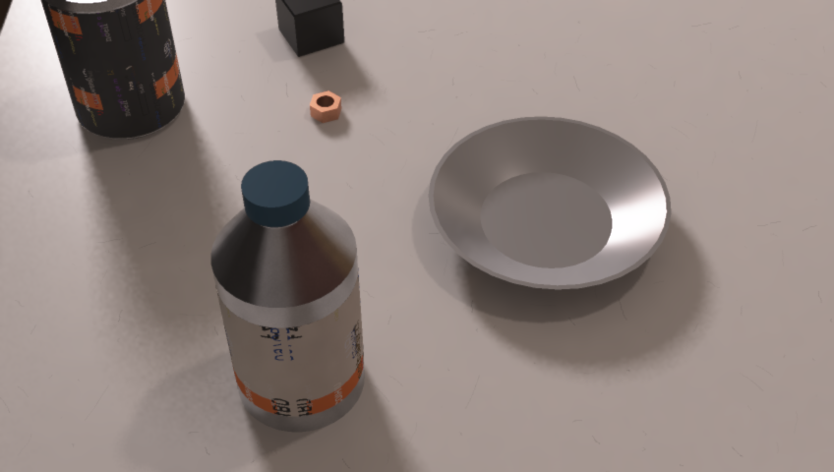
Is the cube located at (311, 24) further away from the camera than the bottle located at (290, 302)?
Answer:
yes
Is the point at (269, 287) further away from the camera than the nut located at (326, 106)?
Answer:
no
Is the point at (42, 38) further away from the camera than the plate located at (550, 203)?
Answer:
yes
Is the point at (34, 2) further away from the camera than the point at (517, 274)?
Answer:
yes
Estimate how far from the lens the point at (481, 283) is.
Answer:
64.9 cm
